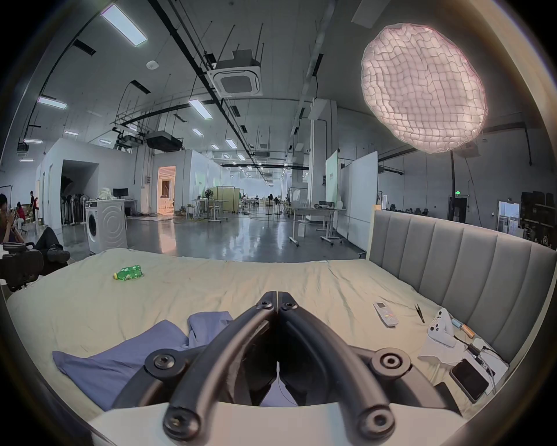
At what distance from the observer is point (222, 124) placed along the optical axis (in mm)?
6074

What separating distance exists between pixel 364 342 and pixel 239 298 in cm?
47.0

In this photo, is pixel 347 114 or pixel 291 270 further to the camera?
pixel 347 114

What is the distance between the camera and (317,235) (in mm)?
4077

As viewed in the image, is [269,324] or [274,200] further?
[274,200]

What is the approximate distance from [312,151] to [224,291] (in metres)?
6.00

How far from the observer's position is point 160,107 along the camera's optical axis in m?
4.04

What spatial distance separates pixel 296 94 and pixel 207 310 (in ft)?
21.66

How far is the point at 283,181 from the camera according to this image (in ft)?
23.03

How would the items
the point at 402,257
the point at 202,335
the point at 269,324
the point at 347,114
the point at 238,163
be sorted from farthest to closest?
the point at 238,163
the point at 347,114
the point at 402,257
the point at 202,335
the point at 269,324

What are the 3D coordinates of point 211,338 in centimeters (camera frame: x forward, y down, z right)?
(35.9, 32.0, -18.7)

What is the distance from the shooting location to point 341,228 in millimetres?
3879

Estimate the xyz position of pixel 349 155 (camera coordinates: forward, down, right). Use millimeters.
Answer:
(6646, -3082, 3218)

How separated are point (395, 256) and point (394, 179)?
871.6 centimetres

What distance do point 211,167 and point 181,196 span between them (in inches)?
77.11

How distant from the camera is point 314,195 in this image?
5.77m

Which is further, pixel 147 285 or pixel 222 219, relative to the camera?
pixel 222 219

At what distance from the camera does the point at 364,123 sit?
5.77m

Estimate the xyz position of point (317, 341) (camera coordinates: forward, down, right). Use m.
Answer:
(0.059, 0.052, 0.017)

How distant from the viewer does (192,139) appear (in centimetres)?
632.5

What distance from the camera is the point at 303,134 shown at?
6475 mm

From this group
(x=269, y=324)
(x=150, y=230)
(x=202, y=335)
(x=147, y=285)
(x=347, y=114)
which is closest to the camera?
(x=269, y=324)

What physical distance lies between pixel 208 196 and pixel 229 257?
4.21 metres
